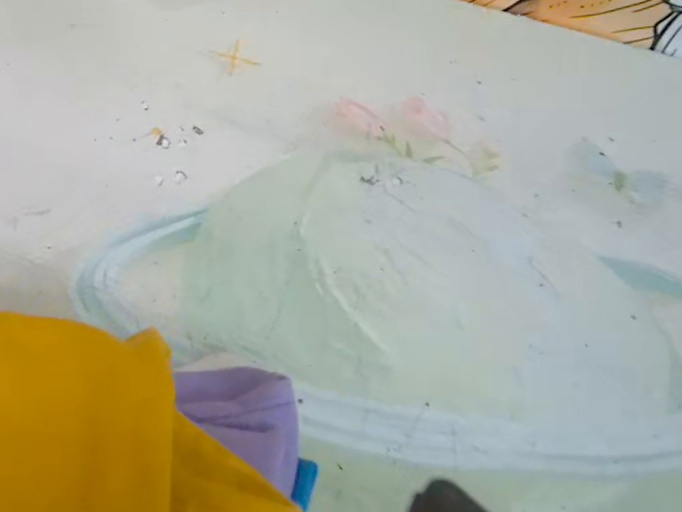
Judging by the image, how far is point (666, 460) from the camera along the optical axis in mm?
305

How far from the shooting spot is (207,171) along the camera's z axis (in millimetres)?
306

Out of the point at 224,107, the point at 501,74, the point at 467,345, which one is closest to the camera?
the point at 467,345

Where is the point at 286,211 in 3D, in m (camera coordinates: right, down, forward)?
(-0.024, -0.018, 0.309)

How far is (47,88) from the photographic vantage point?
11.78 inches

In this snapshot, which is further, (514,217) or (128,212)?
(514,217)

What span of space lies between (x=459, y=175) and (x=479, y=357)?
0.10 meters

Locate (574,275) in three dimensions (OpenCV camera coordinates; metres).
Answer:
(0.090, 0.004, 0.348)

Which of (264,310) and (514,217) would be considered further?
(514,217)

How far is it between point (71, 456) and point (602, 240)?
28.5 cm

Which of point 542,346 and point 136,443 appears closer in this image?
point 136,443

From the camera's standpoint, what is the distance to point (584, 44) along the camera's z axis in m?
0.48

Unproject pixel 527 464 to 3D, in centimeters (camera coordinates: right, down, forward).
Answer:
(5.5, 6.3, 28.0)

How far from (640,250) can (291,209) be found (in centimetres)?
15.8

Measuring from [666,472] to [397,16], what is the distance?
10.00 inches

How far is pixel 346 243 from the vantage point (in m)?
0.31

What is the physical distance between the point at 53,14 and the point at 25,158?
107 millimetres

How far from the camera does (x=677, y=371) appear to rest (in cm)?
33.4

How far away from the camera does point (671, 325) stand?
0.35m

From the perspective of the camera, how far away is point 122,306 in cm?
24.9

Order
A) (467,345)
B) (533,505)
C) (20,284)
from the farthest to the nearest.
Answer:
(467,345) → (533,505) → (20,284)

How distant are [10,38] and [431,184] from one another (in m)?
0.22

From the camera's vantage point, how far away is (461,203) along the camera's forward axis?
0.35 meters
